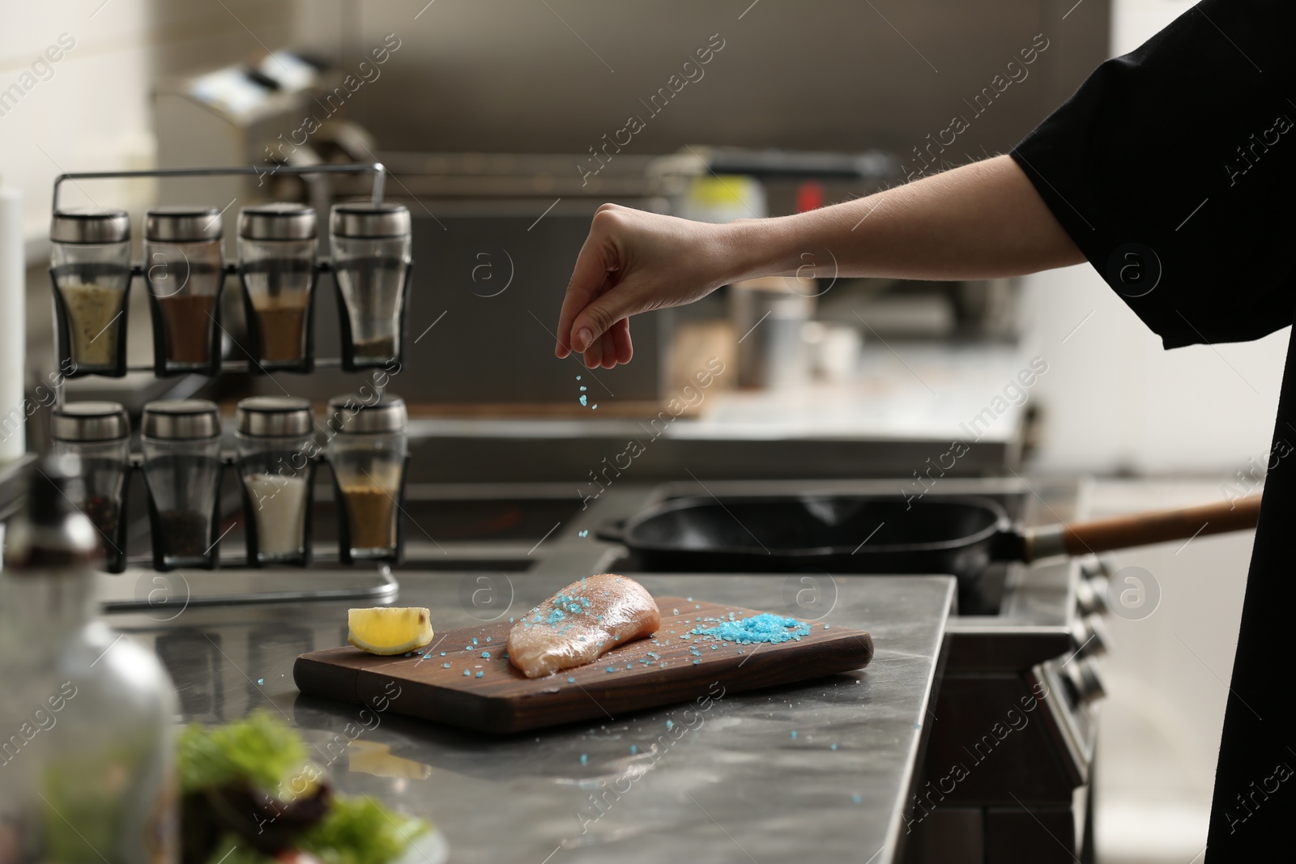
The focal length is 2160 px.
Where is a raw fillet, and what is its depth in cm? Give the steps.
Pixel: (582, 624)
Endpoints: (509, 654), (651, 596)
Size in the image = √((651 - 509)² + (654 - 596)²) = 153 px
True size ≈ 8.4 cm
Depth = focal length · true size / size in the image = 2160 · 8.4 / 153 = 118.6 cm
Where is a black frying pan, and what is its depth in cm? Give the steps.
Pixel: (888, 531)
Endpoints: (603, 537), (1251, 526)
Size in the image = √((1251 - 603)² + (537 - 526)²) = 648 px
True size ≈ 46.0 cm
Depth = focal length · true size / size in the image = 2160 · 46.0 / 648 = 153.3 cm
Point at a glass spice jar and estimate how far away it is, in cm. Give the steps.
Pixel: (99, 466)
Endpoints: (84, 402), (121, 570)
Size in the image = √((121 - 84)² + (570 - 402)²) = 172 px
True size ≈ 10.6 cm
Depth = focal length · true size / size in the image = 2160 · 10.6 / 172 = 133.1 cm
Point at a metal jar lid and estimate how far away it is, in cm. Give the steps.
Pixel: (90, 421)
Endpoints: (49, 423), (130, 420)
Size in the image = √((130 - 49)² + (423 - 420)²) = 81 px
True size ≈ 4.9 cm
Depth = focal length · true size / size in the image = 2160 · 4.9 / 81 = 130.7 cm
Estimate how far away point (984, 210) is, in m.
1.251
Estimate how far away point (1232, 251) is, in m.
1.236
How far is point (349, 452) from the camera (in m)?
1.376
